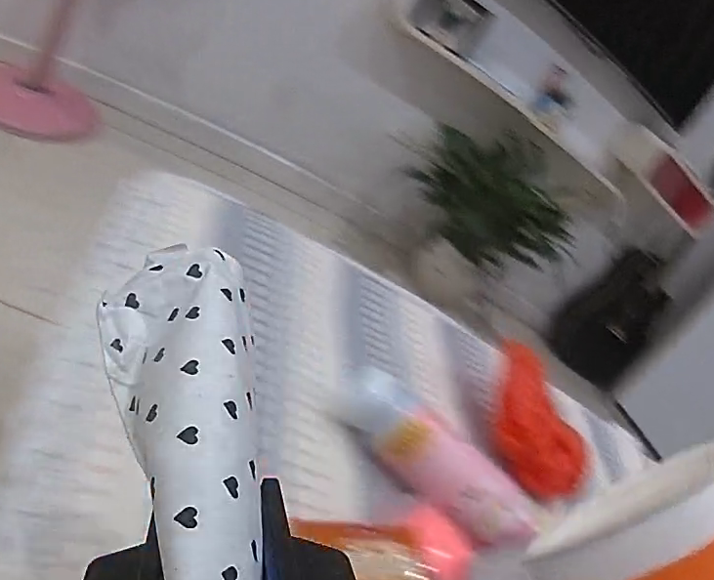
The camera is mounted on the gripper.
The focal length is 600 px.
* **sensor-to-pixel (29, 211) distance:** 3 ft.
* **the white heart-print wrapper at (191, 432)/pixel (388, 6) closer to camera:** The white heart-print wrapper at (191, 432).
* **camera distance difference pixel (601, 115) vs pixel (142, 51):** 1 ft.
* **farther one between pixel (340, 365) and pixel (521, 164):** Pixel (521, 164).
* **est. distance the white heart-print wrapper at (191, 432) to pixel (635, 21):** 6 ft.
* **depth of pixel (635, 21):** 5 ft.
